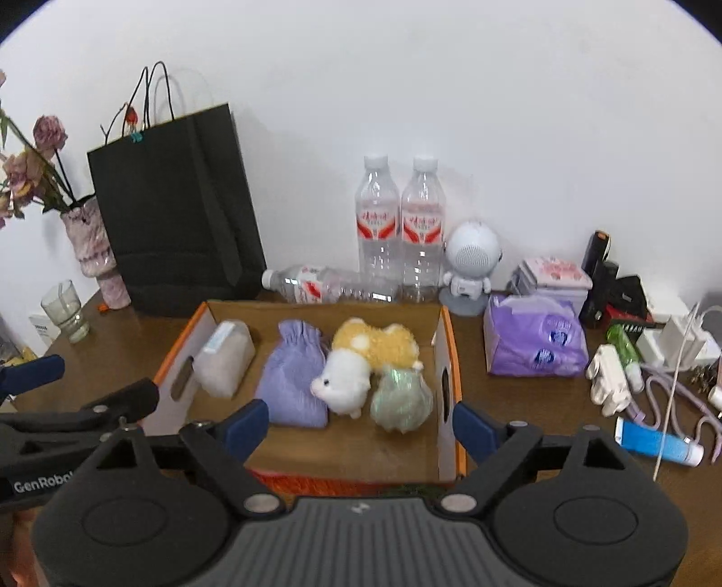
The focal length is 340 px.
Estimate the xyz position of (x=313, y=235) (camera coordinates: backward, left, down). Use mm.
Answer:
(-539, 79, -149)

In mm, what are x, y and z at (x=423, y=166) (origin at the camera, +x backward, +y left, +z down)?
(-401, -81, -208)

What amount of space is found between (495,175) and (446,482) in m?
0.407

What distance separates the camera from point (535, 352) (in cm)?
36.9

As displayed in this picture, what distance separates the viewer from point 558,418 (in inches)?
13.71

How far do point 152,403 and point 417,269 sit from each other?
0.411 m

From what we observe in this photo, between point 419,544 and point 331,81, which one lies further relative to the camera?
point 331,81

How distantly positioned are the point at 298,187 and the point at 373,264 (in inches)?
6.65

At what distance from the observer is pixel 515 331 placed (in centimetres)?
38.2

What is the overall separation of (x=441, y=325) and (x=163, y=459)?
1.202ft

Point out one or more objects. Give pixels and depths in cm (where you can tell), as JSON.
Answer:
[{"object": "blue tube", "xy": [655, 444]}, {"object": "purple drawstring pouch", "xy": [296, 375], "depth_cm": 37.6}, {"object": "black paper bag", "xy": [176, 212], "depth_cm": 40.3}, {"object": "purple tissue pack", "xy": [535, 339], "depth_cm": 38.2}, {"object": "clear whitish packet", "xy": [226, 357]}, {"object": "glass", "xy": [66, 312]}]

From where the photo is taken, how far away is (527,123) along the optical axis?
1.183 ft

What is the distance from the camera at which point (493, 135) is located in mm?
385

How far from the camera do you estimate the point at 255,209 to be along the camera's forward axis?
20.38 inches

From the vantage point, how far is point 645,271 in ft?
1.507

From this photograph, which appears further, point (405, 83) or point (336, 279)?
point (336, 279)

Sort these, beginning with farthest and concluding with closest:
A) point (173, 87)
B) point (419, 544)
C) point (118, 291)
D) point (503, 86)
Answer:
point (118, 291), point (173, 87), point (503, 86), point (419, 544)

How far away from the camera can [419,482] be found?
244 millimetres
